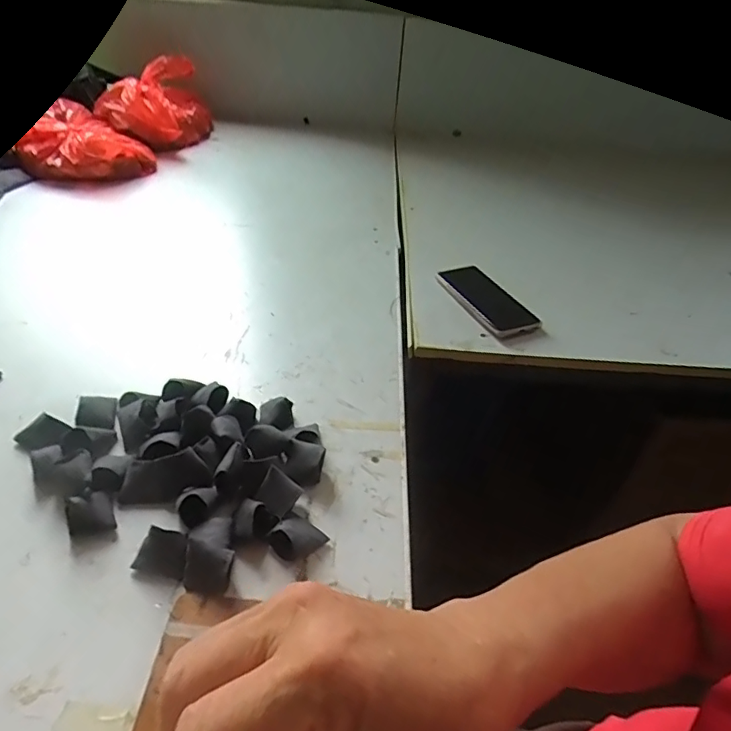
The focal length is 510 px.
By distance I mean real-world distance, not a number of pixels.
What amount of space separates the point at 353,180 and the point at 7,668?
0.822m

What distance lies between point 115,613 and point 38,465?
0.160 m

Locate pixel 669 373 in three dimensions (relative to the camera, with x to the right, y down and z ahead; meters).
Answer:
(0.391, 0.010, 0.655)

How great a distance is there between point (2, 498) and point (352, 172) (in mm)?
740

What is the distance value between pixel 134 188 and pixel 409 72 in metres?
0.599

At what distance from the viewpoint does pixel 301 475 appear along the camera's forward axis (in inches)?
18.72

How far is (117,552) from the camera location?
16.59 inches

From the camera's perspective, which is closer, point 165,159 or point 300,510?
point 300,510

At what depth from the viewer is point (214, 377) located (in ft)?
1.943

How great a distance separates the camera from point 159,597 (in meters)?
0.395

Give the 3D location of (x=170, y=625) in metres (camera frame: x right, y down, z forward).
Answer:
(-0.141, 0.189, 0.370)

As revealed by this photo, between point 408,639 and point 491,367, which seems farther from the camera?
point 491,367

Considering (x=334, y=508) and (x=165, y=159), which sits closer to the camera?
(x=334, y=508)

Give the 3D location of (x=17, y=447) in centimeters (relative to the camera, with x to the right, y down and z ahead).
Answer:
(-33.7, 7.9, 49.3)

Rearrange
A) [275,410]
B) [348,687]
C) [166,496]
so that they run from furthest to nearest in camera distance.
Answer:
[275,410]
[166,496]
[348,687]

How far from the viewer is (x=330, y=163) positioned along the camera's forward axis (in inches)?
36.66

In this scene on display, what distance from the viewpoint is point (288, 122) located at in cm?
147.2

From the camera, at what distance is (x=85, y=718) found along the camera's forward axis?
1.102 ft

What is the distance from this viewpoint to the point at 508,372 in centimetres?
68.5

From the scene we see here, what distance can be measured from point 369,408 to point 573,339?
0.921 metres

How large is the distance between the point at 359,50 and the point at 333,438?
3.239 feet

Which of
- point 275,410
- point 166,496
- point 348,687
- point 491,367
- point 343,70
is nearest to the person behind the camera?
point 348,687

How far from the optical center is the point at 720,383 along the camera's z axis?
67.3 centimetres
